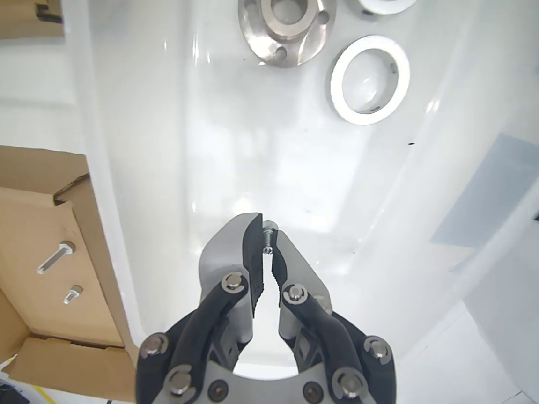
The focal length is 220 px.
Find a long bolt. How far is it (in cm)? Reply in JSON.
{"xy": [56, 258], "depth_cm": 21.4}
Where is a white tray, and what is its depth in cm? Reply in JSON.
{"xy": [254, 164], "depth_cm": 18.1}
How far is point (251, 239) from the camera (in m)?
0.12
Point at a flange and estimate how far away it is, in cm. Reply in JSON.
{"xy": [256, 30], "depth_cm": 12.8}
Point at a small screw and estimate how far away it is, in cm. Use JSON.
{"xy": [269, 240], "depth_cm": 13.6}
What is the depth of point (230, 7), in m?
0.13
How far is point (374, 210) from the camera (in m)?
0.20
